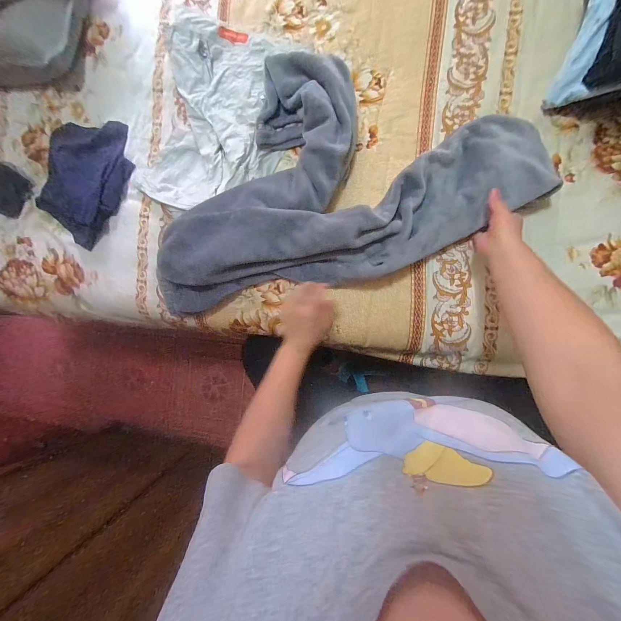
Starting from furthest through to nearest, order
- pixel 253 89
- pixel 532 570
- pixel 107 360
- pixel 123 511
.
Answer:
pixel 107 360 → pixel 123 511 → pixel 253 89 → pixel 532 570

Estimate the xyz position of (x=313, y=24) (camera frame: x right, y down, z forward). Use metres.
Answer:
(0.007, -0.624, 0.570)

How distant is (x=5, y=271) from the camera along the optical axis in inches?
25.60

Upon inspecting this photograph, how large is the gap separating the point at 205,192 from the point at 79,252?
0.347 metres

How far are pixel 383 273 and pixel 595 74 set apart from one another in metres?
0.475

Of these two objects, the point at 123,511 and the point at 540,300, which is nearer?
the point at 540,300

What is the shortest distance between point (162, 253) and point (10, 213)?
472 millimetres

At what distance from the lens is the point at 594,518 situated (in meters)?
0.169

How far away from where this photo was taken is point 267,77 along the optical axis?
53.9 centimetres

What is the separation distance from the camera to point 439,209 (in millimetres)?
493

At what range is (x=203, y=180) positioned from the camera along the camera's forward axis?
60.1cm

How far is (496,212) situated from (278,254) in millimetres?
374

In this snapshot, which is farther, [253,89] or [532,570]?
[253,89]

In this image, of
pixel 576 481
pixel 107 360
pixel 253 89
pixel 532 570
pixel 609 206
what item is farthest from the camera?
pixel 107 360

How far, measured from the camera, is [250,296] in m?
0.573

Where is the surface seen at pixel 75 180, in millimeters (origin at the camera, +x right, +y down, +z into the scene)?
(-522, -289, 582)

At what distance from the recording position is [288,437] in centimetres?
39.8

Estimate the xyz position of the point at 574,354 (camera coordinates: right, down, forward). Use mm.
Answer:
(281, 47, 280)

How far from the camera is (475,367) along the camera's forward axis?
1.781 feet

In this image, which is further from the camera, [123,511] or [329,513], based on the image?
[123,511]

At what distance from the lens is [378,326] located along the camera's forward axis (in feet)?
1.784

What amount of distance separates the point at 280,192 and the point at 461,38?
1.544 ft

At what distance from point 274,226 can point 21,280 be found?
2.225 feet
